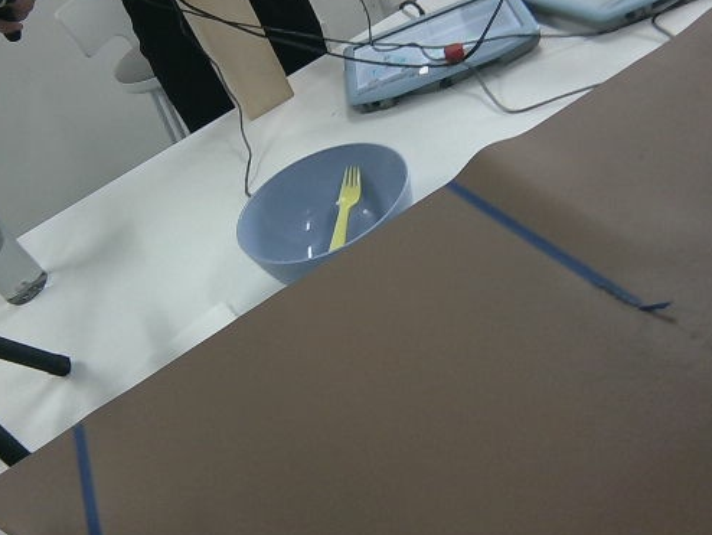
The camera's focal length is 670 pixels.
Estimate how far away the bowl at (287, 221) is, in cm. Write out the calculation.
Actual size ≈ 19.1 cm
Opposite edges: (246, 253), (397, 154)
Size in the image = √((397 − 246)² + (253 − 154)²) = 181 px
Distance = focal length × actual size / size in the image = 670 × 19.1 / 181 = 70.7 cm
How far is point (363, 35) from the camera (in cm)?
117.9
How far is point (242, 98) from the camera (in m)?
1.119
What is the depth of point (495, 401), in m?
0.433
